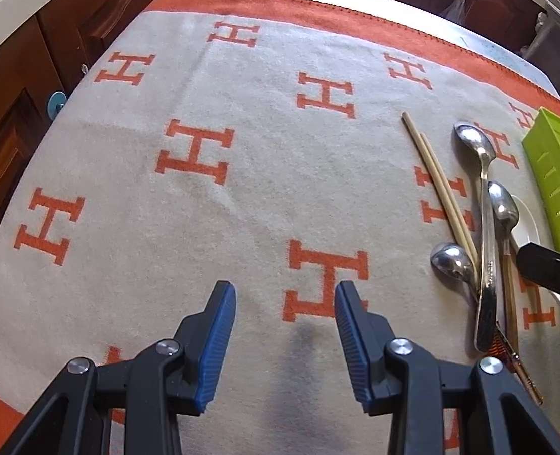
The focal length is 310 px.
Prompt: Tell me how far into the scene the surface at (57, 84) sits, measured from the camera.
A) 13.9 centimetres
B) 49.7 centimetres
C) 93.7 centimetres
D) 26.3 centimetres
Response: D) 26.3 centimetres

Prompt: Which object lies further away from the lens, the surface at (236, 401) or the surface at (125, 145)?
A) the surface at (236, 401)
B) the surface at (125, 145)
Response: B) the surface at (125, 145)

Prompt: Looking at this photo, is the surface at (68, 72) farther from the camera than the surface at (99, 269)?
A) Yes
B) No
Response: A) Yes

